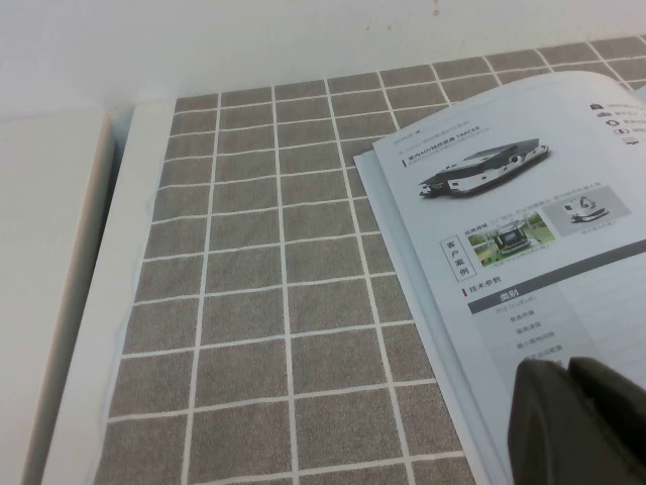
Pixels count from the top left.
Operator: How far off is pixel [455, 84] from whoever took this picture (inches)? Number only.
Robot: 22.2
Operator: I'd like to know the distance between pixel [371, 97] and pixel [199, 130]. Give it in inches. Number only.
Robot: 6.3
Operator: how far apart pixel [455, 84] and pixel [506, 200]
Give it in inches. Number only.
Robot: 8.6
